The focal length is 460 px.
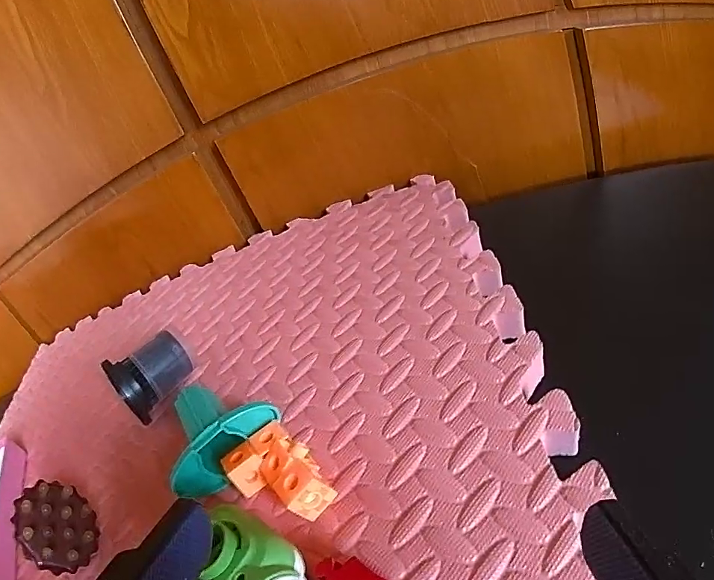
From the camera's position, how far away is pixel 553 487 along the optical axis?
0.569 ft

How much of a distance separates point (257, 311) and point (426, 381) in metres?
0.18

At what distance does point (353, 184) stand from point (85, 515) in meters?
0.39

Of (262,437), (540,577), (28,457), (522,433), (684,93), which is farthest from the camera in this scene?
(684,93)

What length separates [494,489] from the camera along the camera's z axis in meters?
0.18

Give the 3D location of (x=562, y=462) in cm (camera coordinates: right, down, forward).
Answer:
(9.6, 7.8, 18.7)

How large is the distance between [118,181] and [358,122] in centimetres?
26.4

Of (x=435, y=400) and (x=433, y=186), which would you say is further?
(x=433, y=186)

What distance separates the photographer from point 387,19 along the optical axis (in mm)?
378

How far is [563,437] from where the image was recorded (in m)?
0.20

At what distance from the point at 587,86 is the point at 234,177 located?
0.38 m

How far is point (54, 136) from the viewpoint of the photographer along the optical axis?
408mm

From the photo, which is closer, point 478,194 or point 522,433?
point 522,433

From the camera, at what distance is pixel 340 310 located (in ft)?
1.09

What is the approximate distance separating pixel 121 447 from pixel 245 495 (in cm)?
14.7

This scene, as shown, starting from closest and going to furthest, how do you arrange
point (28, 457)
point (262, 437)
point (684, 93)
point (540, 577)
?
point (540, 577)
point (262, 437)
point (28, 457)
point (684, 93)

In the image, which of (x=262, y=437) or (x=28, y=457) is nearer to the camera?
(x=262, y=437)

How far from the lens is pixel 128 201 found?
464 mm

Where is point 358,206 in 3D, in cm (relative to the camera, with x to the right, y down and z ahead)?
(0.0, -8.4, 45.9)

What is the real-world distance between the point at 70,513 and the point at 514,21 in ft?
1.78

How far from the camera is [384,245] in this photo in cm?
38.2

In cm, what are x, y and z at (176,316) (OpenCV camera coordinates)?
(-17.6, 2.1, 42.6)

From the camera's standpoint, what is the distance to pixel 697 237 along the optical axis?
30.0 centimetres
